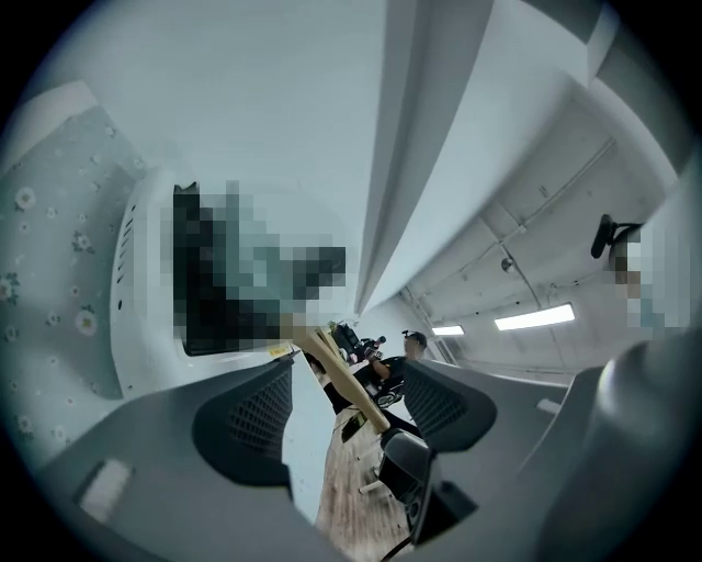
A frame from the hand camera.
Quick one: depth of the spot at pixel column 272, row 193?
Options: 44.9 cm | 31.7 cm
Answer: 44.9 cm
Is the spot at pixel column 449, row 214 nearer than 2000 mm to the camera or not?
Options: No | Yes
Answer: Yes
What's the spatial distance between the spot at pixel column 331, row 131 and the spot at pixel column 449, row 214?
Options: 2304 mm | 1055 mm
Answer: 1055 mm
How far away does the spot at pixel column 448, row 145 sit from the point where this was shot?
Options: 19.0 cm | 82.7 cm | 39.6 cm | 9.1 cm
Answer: 39.6 cm
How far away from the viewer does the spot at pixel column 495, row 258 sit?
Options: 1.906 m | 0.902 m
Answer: 1.906 m
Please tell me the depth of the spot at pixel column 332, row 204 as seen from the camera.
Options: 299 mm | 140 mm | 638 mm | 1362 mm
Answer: 638 mm
